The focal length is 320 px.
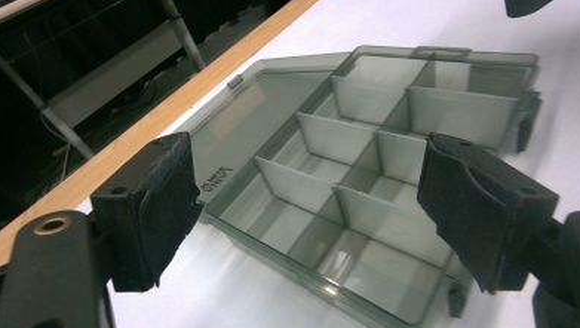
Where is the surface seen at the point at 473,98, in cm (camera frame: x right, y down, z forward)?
(11.3, -4.0, 19.8)

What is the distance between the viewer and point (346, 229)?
0.664 feet

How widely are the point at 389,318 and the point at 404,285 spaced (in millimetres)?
51

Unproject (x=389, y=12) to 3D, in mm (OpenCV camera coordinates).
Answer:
(125, -191, 408)

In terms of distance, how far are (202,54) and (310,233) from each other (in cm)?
226.5

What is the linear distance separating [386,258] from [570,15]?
301mm

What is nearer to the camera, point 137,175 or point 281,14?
point 137,175

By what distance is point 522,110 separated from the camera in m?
0.187

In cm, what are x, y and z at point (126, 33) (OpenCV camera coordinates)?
(-82.9, -66.3, 161.9)

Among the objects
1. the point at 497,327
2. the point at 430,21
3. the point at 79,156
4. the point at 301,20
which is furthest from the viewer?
the point at 79,156

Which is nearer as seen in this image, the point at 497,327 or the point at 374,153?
the point at 497,327

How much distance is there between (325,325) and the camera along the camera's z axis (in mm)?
169

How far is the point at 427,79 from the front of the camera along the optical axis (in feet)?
0.780

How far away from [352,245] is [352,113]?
0.395 ft

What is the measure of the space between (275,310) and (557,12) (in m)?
0.370

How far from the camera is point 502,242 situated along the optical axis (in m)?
0.074

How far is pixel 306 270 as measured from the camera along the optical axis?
15.0 cm

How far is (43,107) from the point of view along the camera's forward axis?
1295 mm

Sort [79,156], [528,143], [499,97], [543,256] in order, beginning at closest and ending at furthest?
[543,256] → [499,97] → [528,143] → [79,156]

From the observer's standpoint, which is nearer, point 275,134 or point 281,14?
point 275,134

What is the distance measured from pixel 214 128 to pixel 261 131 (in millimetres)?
58

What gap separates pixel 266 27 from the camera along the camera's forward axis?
21.17 inches

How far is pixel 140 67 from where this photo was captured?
1618 mm
